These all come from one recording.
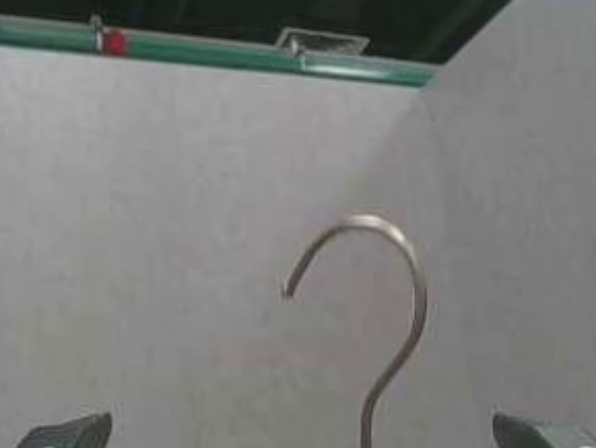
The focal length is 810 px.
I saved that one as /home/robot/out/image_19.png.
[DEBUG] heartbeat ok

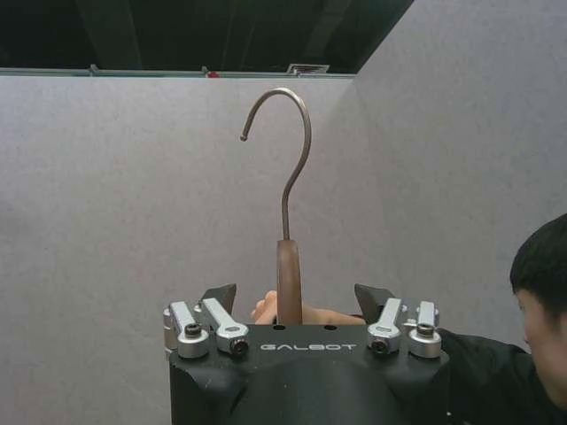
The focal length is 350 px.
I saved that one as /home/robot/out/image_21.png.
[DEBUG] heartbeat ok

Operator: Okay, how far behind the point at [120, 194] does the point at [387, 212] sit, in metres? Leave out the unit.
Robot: 0.28
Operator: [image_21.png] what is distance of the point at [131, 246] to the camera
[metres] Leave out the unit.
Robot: 1.36
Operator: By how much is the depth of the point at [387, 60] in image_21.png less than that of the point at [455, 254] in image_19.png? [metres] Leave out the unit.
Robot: 0.30
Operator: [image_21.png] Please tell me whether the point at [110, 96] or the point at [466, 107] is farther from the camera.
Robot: point at [110, 96]
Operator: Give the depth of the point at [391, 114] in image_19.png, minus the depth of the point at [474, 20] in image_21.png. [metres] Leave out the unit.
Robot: 0.84
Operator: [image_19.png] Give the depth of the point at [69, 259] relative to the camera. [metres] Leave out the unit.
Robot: 1.55
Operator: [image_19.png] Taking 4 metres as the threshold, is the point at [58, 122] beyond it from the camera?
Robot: No
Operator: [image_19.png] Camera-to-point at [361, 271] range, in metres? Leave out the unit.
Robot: 1.78
